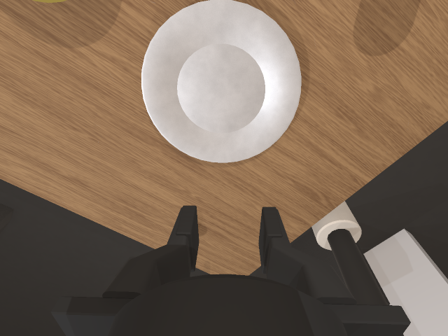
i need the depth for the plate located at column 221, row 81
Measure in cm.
36.2 centimeters
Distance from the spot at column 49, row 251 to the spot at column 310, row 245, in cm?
201.1 centimeters
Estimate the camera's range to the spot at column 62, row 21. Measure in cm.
33.1 centimeters
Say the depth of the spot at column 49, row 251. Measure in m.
1.962 meters
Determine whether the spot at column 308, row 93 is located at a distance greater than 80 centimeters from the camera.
Nope
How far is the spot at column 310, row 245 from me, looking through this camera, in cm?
167.0 centimeters
